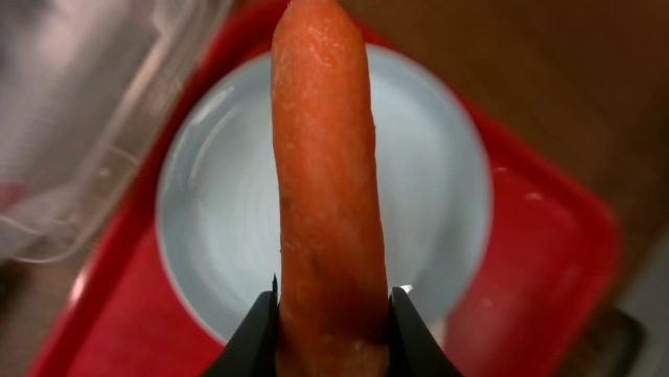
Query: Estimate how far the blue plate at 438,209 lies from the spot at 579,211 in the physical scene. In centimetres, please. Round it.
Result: 10 cm
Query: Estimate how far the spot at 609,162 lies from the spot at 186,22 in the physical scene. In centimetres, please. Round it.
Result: 27 cm
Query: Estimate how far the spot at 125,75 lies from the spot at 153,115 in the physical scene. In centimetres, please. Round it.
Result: 2 cm
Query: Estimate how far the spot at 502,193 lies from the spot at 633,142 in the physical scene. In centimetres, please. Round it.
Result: 10 cm
